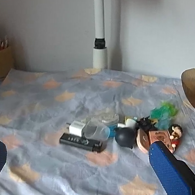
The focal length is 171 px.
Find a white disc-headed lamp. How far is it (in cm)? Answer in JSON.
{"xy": [98, 2], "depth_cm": 43.8}
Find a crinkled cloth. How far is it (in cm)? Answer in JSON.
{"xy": [50, 190], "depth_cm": 23.2}
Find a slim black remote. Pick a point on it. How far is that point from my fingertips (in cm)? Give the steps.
Where the fingertips would meet: at (76, 137), depth ≈ 13.1 cm
Slim black remote: at (81, 142), depth ≈ 31.3 cm
Ahead = object depth − fingertip depth = 31.3 − 13.1 = 18.2 cm
Right of the fingertips ≈ 1.0 cm
Down from the fingertips ≈ 5.9 cm
Total distance = √(ahead² + right² + down²) = √(18.2² + 1.0² + 5.9²) = 19.2 cm
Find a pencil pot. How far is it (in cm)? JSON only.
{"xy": [1, 63], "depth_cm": 59.9}
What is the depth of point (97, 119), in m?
0.37
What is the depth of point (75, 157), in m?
0.29
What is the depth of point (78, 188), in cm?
23.6
